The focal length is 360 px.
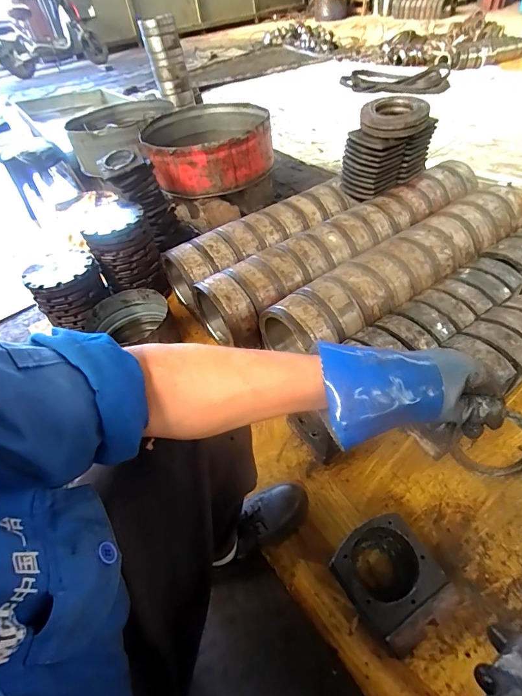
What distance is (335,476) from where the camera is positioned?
0.842 metres

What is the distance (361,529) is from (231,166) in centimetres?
128.4

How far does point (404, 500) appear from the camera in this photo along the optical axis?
77.6cm

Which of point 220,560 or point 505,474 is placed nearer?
point 505,474

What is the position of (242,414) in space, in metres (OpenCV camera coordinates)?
(-0.018, 0.068, 0.363)

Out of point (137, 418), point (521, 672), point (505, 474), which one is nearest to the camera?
point (521, 672)

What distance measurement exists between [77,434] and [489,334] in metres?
0.881

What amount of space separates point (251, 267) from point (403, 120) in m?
0.625

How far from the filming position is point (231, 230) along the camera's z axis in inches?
46.15

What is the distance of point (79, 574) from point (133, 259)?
3.453 feet

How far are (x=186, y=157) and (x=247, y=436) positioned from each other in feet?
3.988

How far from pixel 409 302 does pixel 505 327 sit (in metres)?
0.230

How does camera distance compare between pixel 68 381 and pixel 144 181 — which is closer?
pixel 68 381

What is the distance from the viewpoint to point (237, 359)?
1.188ft

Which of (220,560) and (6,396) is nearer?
(6,396)

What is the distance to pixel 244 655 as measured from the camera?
63.1 cm

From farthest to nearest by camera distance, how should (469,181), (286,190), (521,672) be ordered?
(286,190) > (469,181) > (521,672)

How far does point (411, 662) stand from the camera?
1.932ft

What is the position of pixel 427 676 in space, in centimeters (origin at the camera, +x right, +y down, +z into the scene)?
(27.5, 54.2, 57.0)

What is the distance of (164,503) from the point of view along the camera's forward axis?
1.305 ft

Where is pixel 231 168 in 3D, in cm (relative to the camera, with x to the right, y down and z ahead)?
(-10.9, -67.1, 139.0)

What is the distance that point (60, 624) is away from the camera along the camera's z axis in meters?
0.239

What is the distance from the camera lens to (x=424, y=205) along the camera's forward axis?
47.34 inches
